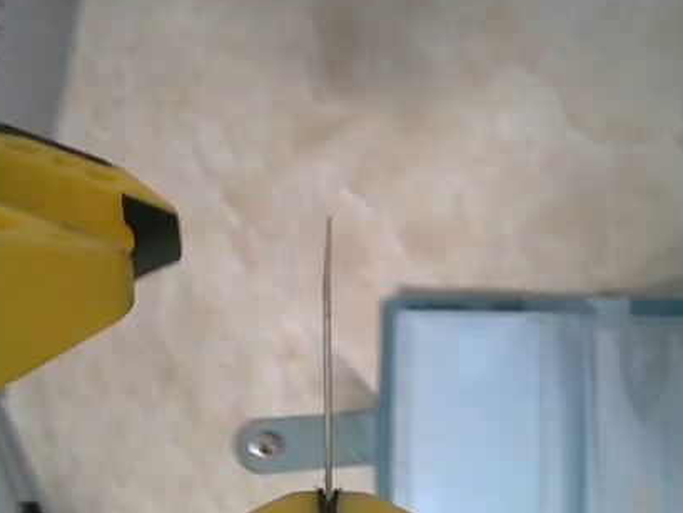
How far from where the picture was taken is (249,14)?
0.34 m

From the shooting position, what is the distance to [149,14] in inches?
16.79

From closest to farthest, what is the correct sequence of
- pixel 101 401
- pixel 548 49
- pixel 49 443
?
pixel 548 49 < pixel 101 401 < pixel 49 443

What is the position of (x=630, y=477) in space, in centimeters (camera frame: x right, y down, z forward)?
(7.9, 6.1, 17.9)

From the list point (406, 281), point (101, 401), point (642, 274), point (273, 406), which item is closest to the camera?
point (642, 274)

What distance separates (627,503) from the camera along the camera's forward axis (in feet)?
0.58

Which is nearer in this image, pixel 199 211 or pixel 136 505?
pixel 199 211

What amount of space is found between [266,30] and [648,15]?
19.0 centimetres

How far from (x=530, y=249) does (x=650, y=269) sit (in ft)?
0.12

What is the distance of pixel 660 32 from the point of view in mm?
183

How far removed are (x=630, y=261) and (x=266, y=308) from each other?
172 millimetres

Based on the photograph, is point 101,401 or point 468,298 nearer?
point 468,298

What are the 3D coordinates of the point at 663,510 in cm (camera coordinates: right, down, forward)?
(8.5, 6.7, 17.1)

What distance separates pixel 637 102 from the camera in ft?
0.61

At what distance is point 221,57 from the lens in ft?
1.17

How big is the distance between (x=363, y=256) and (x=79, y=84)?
0.36 m

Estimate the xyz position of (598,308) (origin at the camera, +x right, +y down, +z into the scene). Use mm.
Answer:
(74, 15, 190)

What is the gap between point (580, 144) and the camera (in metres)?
0.20

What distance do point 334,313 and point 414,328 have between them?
4.5 cm

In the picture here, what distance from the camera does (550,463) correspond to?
0.20 m

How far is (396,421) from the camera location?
24.3 centimetres

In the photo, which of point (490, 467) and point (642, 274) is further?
point (490, 467)
